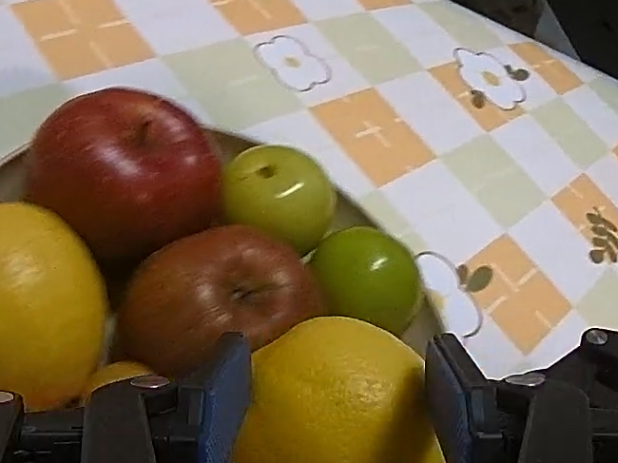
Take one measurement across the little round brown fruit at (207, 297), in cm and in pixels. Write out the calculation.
Real span ~ 6.1 cm
Edge pixels: (117, 329), (303, 264)
Span in the image = sqrt((303 - 117)**2 + (329 - 264)**2) = 197 px
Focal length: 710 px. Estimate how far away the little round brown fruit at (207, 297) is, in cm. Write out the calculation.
Distance = focal length * real span / span in the image = 710 * 6.1 / 197 = 22.0 cm
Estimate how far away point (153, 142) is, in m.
0.223
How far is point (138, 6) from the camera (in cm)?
35.5
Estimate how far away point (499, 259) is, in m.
0.362
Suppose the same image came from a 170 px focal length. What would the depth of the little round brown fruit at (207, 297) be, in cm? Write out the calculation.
Distance = focal length * real span / span in the image = 170 * 6.1 / 197 = 5.3 cm
